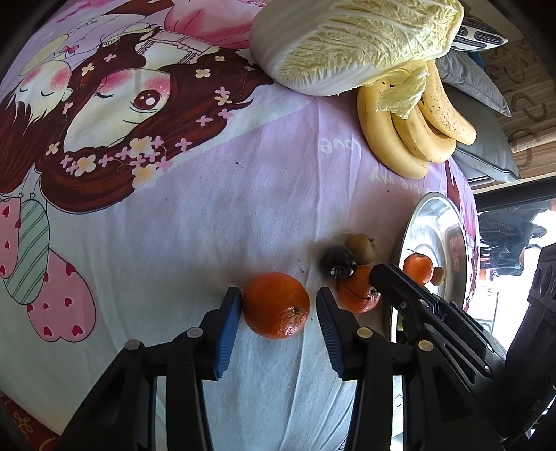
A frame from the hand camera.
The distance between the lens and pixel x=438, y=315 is 0.11 meters.
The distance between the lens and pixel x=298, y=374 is 0.14 meters.
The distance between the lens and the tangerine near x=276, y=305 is 0.11 meters.
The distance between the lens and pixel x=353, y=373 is 0.06 meters.
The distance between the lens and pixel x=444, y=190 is 0.29 meters.
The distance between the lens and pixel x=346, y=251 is 0.15 meters.
